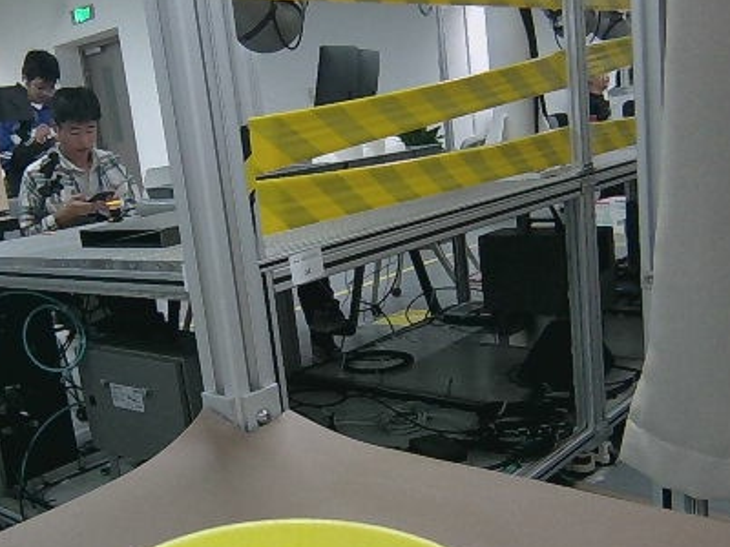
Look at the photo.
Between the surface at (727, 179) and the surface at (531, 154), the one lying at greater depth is the surface at (531, 154).
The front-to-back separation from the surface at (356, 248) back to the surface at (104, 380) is 0.69 m.
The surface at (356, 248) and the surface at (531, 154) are 0.74 m apart.
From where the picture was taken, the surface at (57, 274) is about 1.76 m away.
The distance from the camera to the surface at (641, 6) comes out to 0.92 m.
